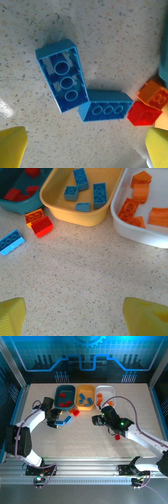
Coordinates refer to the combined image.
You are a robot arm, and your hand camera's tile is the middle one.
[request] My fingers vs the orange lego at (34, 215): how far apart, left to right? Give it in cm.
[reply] 10.0 cm left
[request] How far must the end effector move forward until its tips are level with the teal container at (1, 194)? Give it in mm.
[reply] roughly 364 mm
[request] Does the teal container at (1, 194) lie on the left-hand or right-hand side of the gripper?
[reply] left
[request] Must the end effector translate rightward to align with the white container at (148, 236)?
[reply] yes
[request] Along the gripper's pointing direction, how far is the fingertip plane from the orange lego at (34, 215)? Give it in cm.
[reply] roughly 29.4 cm
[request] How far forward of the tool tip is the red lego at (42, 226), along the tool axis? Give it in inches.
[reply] roughly 10.0 in
